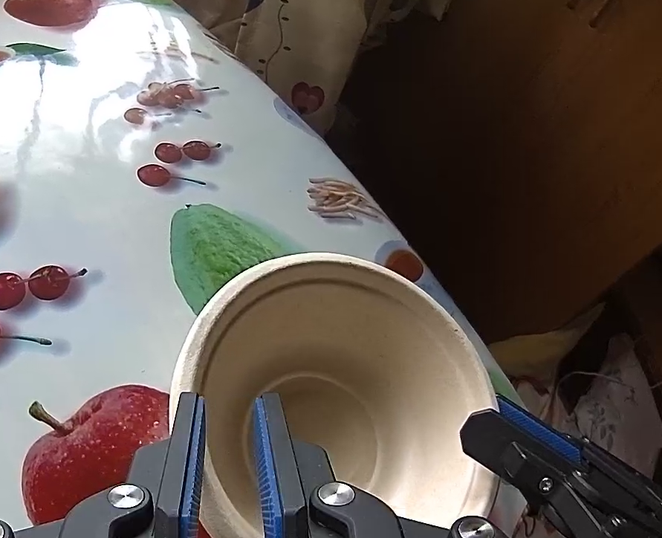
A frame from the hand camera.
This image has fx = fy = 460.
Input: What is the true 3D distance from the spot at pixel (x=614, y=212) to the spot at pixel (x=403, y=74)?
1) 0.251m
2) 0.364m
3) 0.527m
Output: 3
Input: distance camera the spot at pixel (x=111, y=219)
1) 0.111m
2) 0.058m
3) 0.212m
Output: 3
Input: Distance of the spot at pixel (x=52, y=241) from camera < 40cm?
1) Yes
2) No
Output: 1
